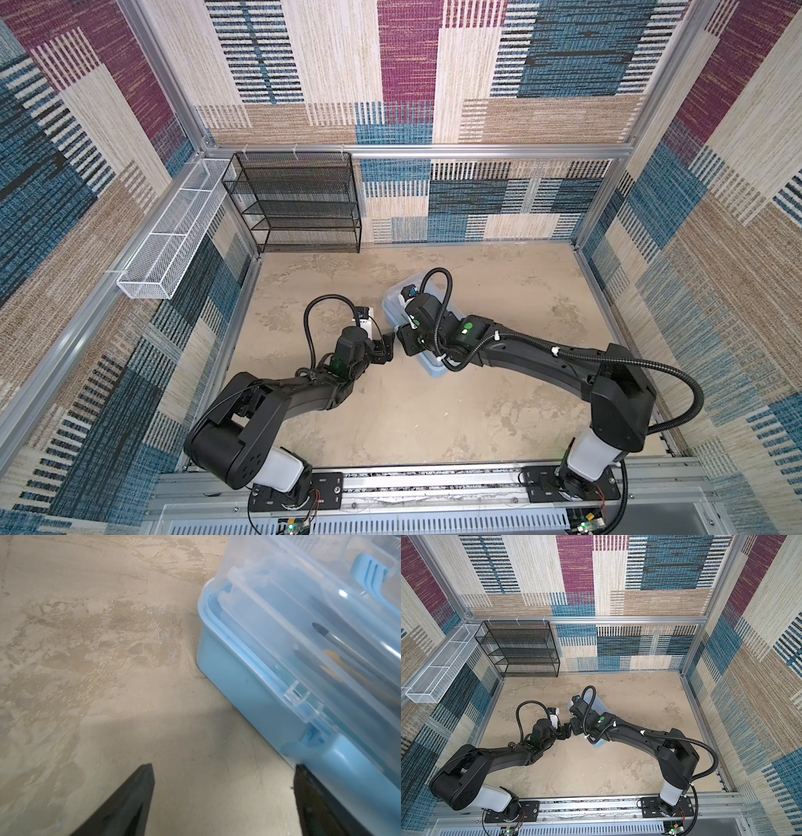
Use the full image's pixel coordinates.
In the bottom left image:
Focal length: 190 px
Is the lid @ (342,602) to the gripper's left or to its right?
right
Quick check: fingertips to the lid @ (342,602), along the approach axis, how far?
1 inch
